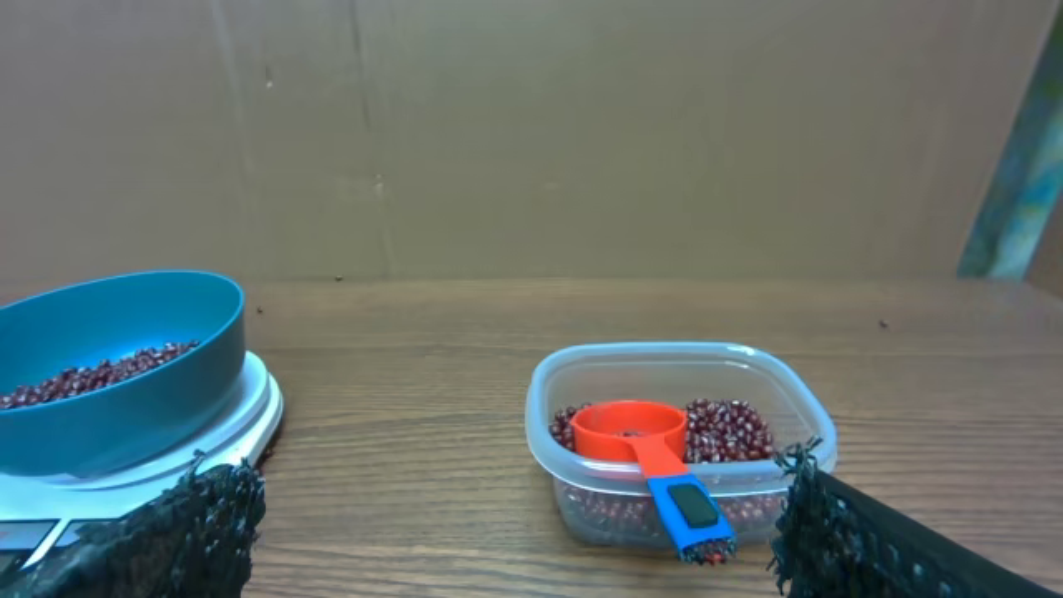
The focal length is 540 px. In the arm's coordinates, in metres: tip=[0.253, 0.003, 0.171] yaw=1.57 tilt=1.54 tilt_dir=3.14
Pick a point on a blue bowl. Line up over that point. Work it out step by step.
Blue bowl: pixel (87, 434)
Going straight down, the gripper lands: below the picture
Gap right in the picture: about -0.226 m
Gap up in the picture: about 0.142 m
Picture right, in the arm's axes = (cos(yaw), sin(yaw)) = (cos(1.57), sin(1.57)) = (0.001, 1.000)
Picture up, in the arm's axes = (-sin(yaw), cos(yaw)) = (-1.000, 0.001)
Move = gap right * picture right + gap up * picture up = -0.226 * (0.001, 1.000) + 0.142 * (-1.000, 0.001) = (-0.142, -0.226) m
Target = tip + move = (0.253, 0.003) + (-0.142, -0.226) = (0.111, -0.223) m
Distance to move = sqrt((-0.142)^2 + (-0.226)^2) = 0.267 m
Lined up to begin with (within 0.02 m)? 0.267 >= 0.02, so no
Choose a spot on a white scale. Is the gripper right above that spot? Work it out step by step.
White scale: pixel (50, 505)
Going straight down, the gripper lands: below the picture
Gap right in the picture: about -0.272 m
Gap up in the picture: about 0.148 m
Picture right, in the arm's axes = (cos(yaw), sin(yaw)) = (cos(1.57), sin(1.57)) = (0.001, 1.000)
Picture up, in the arm's axes = (-sin(yaw), cos(yaw)) = (-1.000, 0.001)
Move = gap right * picture right + gap up * picture up = -0.272 * (0.001, 1.000) + 0.148 * (-1.000, 0.001) = (-0.148, -0.272) m
Target = tip + move = (0.253, 0.003) + (-0.148, -0.272) = (0.105, -0.269) m
Distance to move = sqrt((-0.148)^2 + (-0.272)^2) = 0.310 m
Lined up (within 0.02 m)? 0.310 >= 0.02, so no
